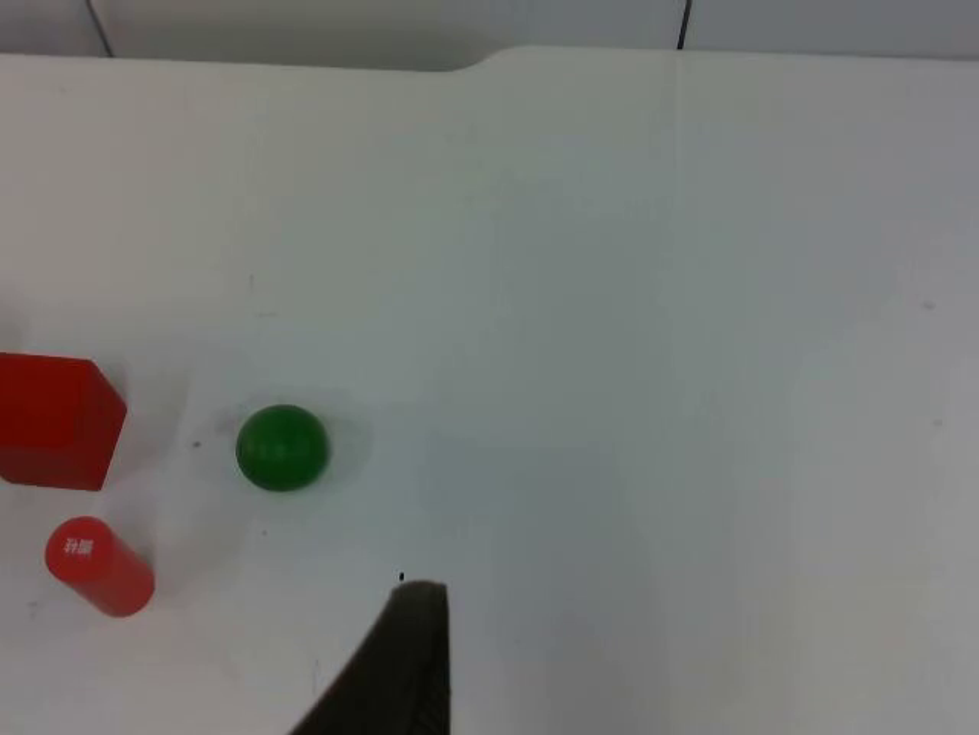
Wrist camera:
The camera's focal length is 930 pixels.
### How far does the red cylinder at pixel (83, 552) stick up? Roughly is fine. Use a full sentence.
The red cylinder at pixel (83, 552) rises 60 mm from the table.

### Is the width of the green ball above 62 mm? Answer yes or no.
No.

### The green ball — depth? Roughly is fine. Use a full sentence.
The camera sees the green ball at a depth of 446 mm.

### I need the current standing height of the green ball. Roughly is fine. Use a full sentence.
As it sits, the green ball is 39 mm tall.

